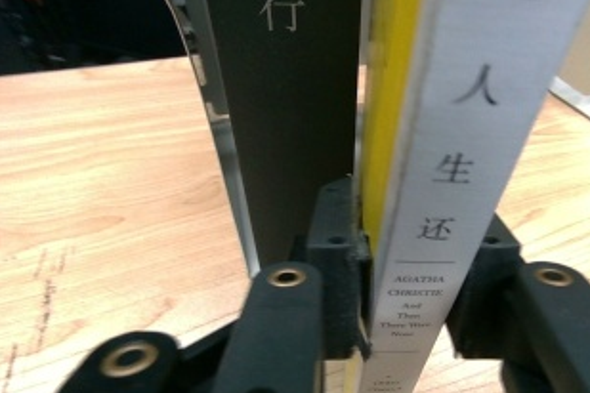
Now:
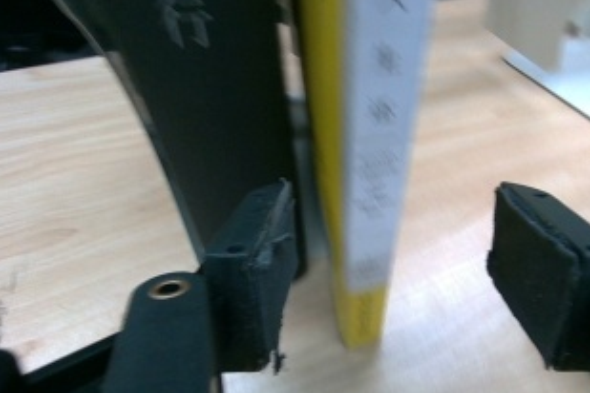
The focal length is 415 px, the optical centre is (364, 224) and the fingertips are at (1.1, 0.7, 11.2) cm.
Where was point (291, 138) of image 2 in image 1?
[354, 138]
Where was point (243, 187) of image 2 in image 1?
[308, 183]
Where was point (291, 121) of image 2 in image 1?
[355, 122]
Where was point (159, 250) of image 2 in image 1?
[203, 242]
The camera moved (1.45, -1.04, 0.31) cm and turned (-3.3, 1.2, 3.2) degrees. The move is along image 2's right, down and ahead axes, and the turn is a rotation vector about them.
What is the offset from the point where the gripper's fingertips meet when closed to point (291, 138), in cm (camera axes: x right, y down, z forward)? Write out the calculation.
Same point in image 1: (354, 138)
Lens distortion: small
With the camera's turn undone = (354, 138) rotated by (3.3, -1.2, -3.2) degrees = (340, 114)
Shift in x = 340 - 291 = 49 px
Pixels from centre = 340 - 364 = -24 px
Depth = (focal length * move right - pixels from centre * move ahead) / shift = (415 * 1.45 - (-24) * 0.31) / 49 = (601.75 - (-7.44)) / 49 = 609.19 / 49 = 12.4 cm
Right of the camera = (x - centre x) * depth / focal length = (291 - 364) * 12.4 / 415 = -2.2 cm
Down from the camera = (y - centre y) * depth / focal length = (138 - 224) * 12.4 / 415 = -2.6 cm
Offset = (right, down, depth) - fingertips = (-2.2, -2.6, 12.4) - (1.1, 0.7, 11.2) = (-3.3, -3.3, 1.2) cm
Between the fingers? no
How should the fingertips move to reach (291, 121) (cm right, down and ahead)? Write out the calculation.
Same point in image 1: (355, 122)
Lens distortion: small
With the camera's turn undone = (355, 122) rotated by (3.3, -1.2, -3.2) degrees = (340, 97)
Shift in x = 340 - 291 = 49 px
Pixels from centre = 340 - 364 = -24 px
Depth = (focal length * move right - pixels from centre * move ahead) / shift = (415 * 1.45 - (-24) * 0.31) / 49 = (601.75 - (-7.44)) / 49 = 609.19 / 49 = 12.4 cm
Right of the camera = (x - centre x) * depth / focal length = (291 - 364) * 12.4 / 415 = -2.2 cm
Down from the camera = (y - centre y) * depth / focal length = (121 - 224) * 12.4 / 415 = -3.1 cm
Offset = (right, down, depth) - fingertips = (-2.2, -3.1, 12.4) - (1.1, 0.7, 11.2) = (-3.3, -3.8, 1.2) cm
Between the fingers? no
